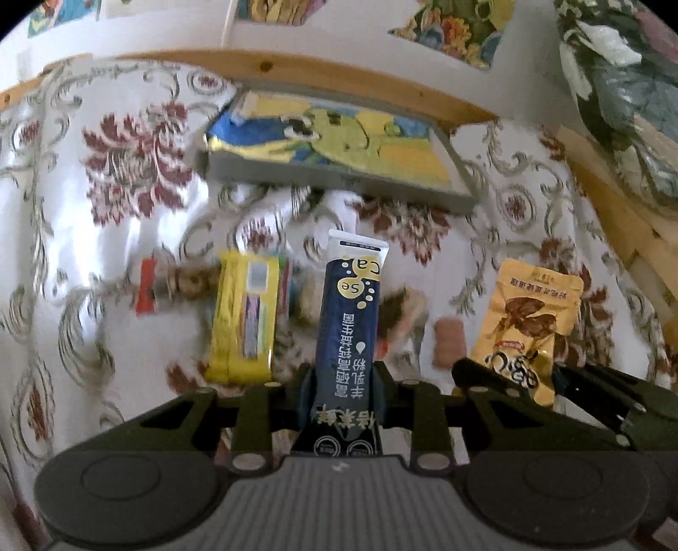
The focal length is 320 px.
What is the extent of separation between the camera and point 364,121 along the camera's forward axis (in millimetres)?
490

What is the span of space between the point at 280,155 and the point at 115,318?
284 mm

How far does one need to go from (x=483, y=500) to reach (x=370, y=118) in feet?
1.878

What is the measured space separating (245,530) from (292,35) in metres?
0.655

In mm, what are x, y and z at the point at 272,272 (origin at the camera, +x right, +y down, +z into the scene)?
(-58, -18, 259)

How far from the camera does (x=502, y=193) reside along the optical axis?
0.419 metres

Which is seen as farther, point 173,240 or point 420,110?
point 420,110

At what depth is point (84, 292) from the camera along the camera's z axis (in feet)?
0.639

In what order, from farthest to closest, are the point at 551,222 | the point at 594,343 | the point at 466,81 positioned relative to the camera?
the point at 466,81 > the point at 551,222 > the point at 594,343

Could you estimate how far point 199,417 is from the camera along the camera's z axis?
7.6cm

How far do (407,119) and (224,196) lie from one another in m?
0.381

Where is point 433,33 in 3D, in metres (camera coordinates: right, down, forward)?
(0.182, -0.518, 0.443)

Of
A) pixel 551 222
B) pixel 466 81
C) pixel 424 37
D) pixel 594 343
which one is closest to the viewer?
pixel 594 343

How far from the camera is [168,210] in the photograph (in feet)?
0.973

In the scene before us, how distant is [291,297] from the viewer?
11.48 inches

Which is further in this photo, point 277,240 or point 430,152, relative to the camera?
point 430,152

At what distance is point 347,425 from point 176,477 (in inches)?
3.57

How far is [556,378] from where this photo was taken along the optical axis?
0.146 meters

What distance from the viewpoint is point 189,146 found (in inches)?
12.62

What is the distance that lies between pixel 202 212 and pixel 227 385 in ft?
0.675

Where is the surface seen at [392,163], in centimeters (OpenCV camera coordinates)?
(7.5, -19.4, 43.4)

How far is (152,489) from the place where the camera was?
0.044 metres

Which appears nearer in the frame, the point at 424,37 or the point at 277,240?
the point at 277,240
